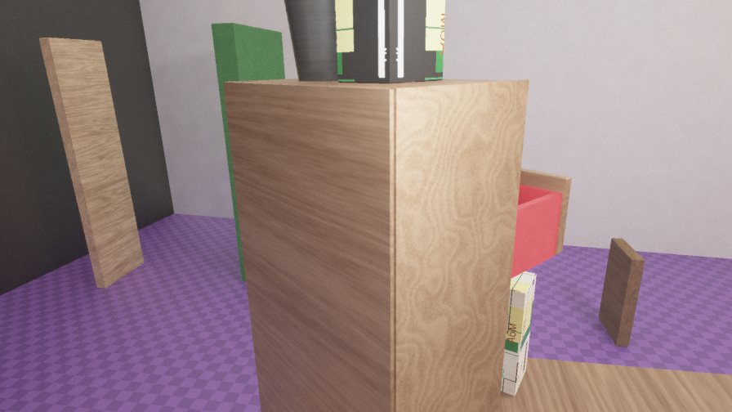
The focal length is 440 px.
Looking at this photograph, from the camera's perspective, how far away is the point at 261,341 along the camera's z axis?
1.876 ft

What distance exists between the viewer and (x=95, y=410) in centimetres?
160.4

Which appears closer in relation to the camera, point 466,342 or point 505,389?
point 466,342

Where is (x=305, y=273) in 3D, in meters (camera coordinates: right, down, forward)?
(-0.060, 0.067, 0.430)

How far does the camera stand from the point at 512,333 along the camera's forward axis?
675 mm

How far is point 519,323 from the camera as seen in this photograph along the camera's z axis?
26.12 inches

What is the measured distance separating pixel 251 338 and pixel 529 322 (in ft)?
5.17

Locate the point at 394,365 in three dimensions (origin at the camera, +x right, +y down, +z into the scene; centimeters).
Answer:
(2.3, 12.8, 34.9)

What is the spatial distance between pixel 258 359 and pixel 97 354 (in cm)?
174.3

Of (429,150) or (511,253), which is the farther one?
(511,253)

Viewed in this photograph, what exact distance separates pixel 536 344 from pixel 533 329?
11.6cm

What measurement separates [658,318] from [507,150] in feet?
7.33

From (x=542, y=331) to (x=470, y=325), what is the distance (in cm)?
183.0

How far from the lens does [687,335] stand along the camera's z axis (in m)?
1.97

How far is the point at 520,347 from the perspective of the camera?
2.234 ft

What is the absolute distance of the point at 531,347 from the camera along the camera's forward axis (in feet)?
6.27

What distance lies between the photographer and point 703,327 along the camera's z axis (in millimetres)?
2023

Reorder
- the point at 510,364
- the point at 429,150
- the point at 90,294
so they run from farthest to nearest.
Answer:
the point at 90,294
the point at 510,364
the point at 429,150

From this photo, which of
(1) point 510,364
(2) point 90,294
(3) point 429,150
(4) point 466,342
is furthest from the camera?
(2) point 90,294

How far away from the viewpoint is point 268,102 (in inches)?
16.38

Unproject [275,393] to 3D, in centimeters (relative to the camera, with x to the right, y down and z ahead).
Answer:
(-11.8, 24.5, 56.9)

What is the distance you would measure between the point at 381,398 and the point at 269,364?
24.6 cm
